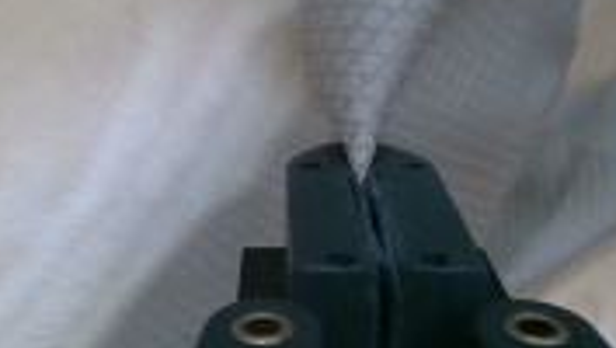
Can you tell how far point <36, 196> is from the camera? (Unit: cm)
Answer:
16.7 cm
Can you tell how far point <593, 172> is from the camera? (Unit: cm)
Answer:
18.9 cm
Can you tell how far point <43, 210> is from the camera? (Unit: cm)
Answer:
16.5 cm
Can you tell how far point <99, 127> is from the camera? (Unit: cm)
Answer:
17.8 cm
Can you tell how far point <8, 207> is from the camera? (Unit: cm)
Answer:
16.4 cm
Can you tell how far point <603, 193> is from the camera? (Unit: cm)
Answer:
18.7 cm
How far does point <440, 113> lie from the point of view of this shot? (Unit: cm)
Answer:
12.5 cm
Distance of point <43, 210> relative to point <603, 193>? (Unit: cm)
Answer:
13.3 cm
